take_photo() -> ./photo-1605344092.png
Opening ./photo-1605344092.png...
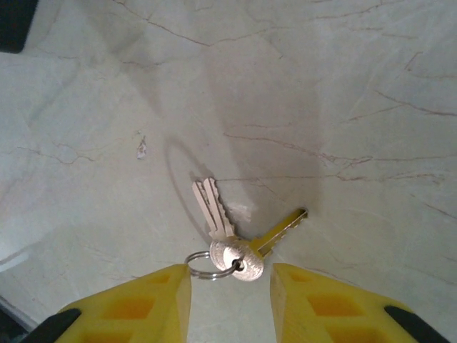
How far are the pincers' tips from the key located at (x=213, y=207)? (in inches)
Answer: 1.2
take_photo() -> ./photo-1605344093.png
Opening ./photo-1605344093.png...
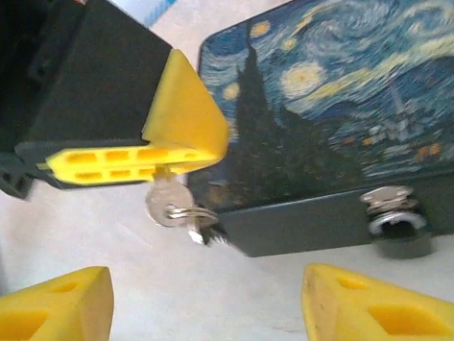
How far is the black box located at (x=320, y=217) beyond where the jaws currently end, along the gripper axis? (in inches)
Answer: 4.4
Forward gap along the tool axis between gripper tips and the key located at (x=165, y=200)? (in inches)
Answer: 1.6
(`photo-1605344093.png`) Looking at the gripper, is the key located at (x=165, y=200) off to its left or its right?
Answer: left
